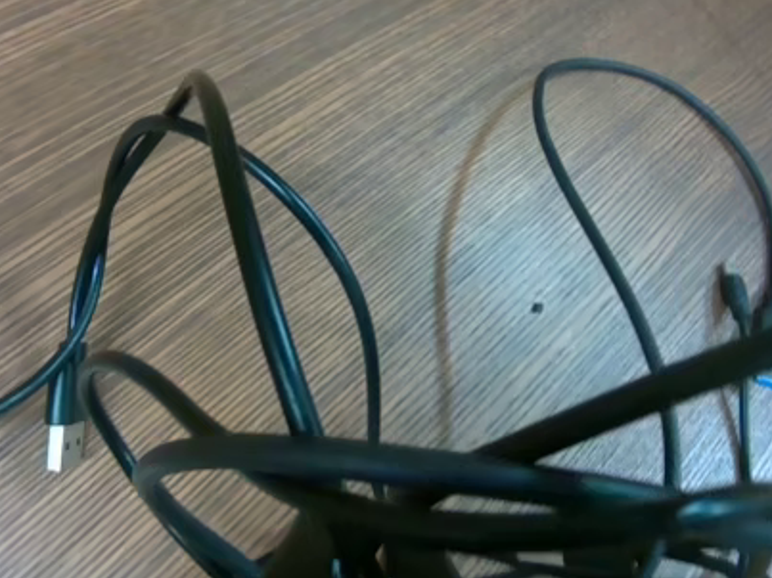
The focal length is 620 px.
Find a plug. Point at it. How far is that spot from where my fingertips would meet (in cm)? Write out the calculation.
Where the fingertips would meet: at (362, 512), depth ≈ 9.5 cm
Plug: at (64, 414), depth ≈ 17.3 cm
Ahead = object depth - fingertip depth = 17.3 - 9.5 = 7.8 cm
Right of the fingertips ≈ -8.4 cm
Down from the fingertips ≈ 0.0 cm
Total distance = √(ahead² + right² + down²) = √(7.8² + (-8.4)² + 0.0²) = 11.5 cm
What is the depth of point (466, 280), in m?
0.234
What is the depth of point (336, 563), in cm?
6.9
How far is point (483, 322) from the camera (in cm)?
23.0
